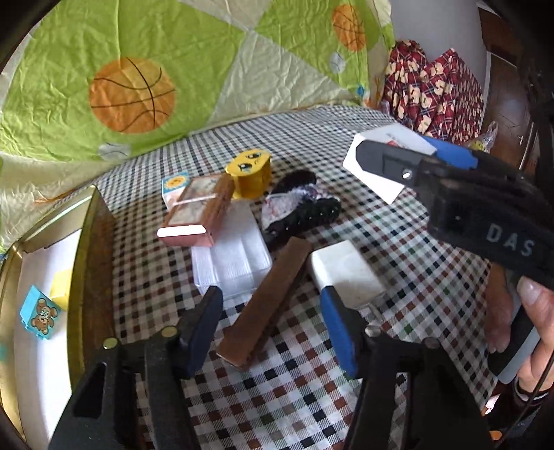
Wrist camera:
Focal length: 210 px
Q: Estimate how far the brown bar at pixel 269,297 lies from the sun block at pixel 175,185 in the physical scene. Reply in plain English.
A: 15.1cm or so.
Q: How far off is the white adapter at pixel 346,269 from whoever took this picture? Reply in plain English.
A: That's 12.8cm.
Q: closer to camera: the black hair clip at pixel 301,207 or the sun block at pixel 175,185? Reply in plain English.
A: The closer one is the black hair clip.
Q: From where this photo was taken, how far away is the white card box at pixel 389,190? Reply in plain English.
A: Looks like 10.6cm.
Q: please estimate depth for the yellow face box at pixel 249,172
Reply in plain English.
A: It's 19.8cm away.
Q: What's the z-distance of the surface at 234,141 from the camera? Reply in plain English.
A: I'd estimate 33.3cm.
Q: is the camera less than 32cm away from the rose-gold case at pixel 194,214
(Y/N)
A: Y.
Q: How far from the white adapter at pixel 346,269 is the rose-gold case at pixel 194,214? Reply in plain English.
A: Straight line: 10.8cm.
